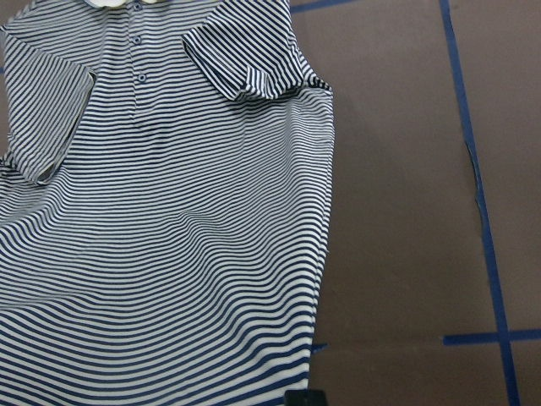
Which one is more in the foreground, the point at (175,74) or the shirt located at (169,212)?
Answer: The shirt located at (169,212).
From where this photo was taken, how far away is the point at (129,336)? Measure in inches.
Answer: The depth is 11.5 inches.
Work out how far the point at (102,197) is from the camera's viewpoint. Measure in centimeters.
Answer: 44.4 centimeters from the camera.
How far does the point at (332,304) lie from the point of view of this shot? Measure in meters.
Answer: About 0.422 meters from the camera.
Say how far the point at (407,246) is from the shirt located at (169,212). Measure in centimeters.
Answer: Straight line: 25.6 centimeters.
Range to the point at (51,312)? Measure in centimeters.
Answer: The camera is 32.4 centimeters from the point at (51,312).
